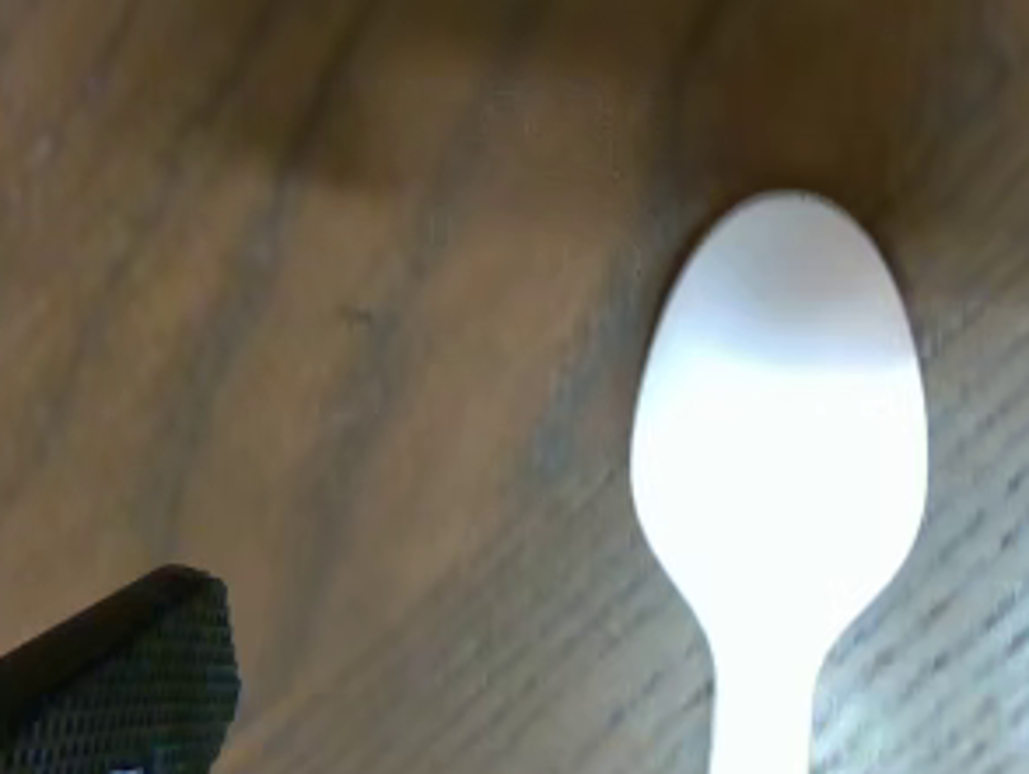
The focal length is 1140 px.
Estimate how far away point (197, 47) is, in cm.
14.0
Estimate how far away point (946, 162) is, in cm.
12.7
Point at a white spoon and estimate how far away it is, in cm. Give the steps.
Position in the image: (782, 401)
Edge pixels: (649, 541), (911, 541)
Size in the image = 911 - 649 = 262 px
Physical size: about 3.1 cm
Depth = focal length * physical size / size in the image = 1140 * 3.1 / 262 = 13.5 cm
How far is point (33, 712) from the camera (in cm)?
7.2
